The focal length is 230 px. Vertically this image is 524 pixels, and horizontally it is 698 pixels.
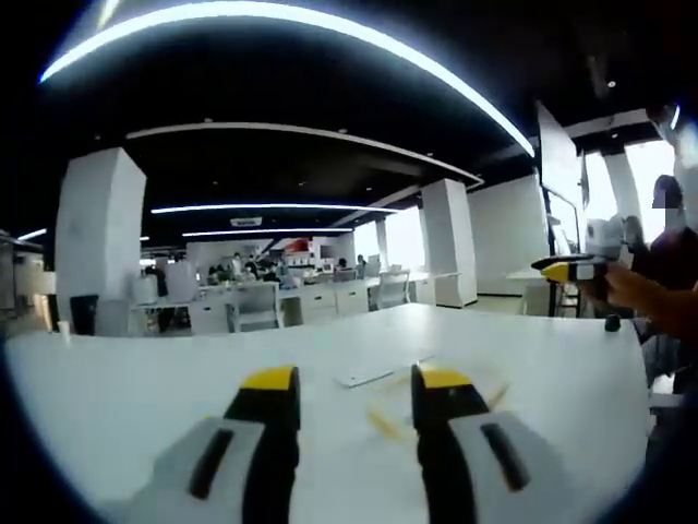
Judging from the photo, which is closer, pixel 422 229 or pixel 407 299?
pixel 407 299

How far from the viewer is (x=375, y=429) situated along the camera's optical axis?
0.923 feet

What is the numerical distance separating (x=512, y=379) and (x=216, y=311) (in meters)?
2.291

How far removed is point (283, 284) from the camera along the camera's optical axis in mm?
3225

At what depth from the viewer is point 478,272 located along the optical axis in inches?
185.21

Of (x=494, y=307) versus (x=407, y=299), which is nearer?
(x=407, y=299)

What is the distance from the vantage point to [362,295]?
8.781 ft

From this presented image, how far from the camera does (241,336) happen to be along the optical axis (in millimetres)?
804

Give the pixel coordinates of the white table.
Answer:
(131, 382)

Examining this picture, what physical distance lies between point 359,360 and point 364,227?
5224 mm

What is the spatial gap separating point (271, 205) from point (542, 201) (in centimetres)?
574.4

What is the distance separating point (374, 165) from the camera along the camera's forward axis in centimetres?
379.1

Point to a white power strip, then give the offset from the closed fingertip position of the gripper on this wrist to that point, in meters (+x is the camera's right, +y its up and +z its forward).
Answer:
[365, 377], offset (0.031, -0.207, 0.341)

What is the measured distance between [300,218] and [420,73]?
14.799 feet

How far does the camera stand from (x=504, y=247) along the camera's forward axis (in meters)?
4.164

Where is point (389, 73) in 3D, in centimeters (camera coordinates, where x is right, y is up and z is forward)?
(37.7, 191.2, 175.0)

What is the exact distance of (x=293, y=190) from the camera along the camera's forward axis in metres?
4.397

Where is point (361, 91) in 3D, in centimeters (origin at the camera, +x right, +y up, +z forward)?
(9.3, 185.1, 200.9)

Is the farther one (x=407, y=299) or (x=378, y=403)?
(x=407, y=299)
